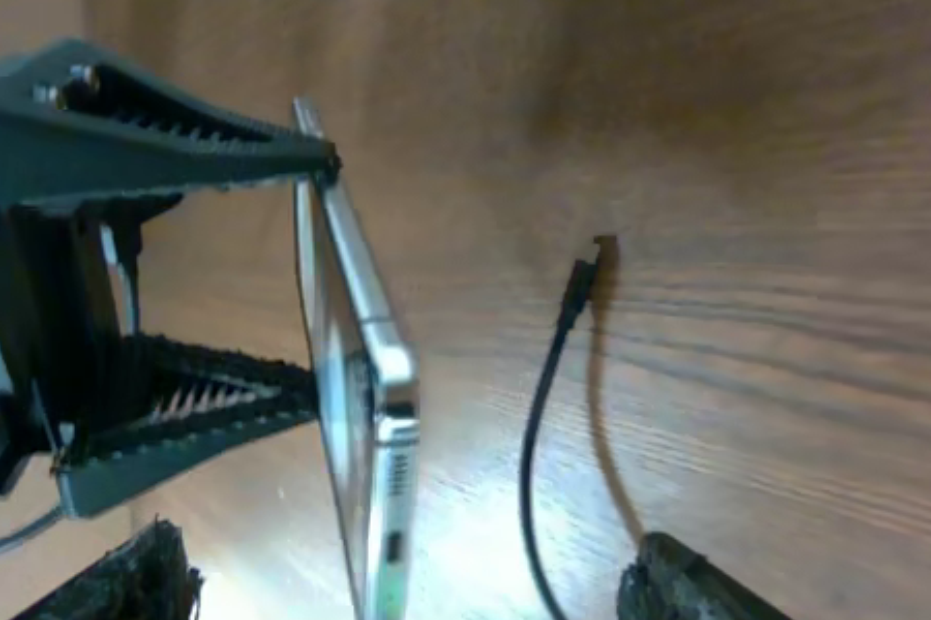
> what correction lines the end effector up with the phone? horizontal and vertical
Give it in centimeters. Digits only. Count right and down as positive.
[-0.8, -2.1]
> Give the depth of the phone relative to the camera. Give it in centimeters. Digits only.
10.6
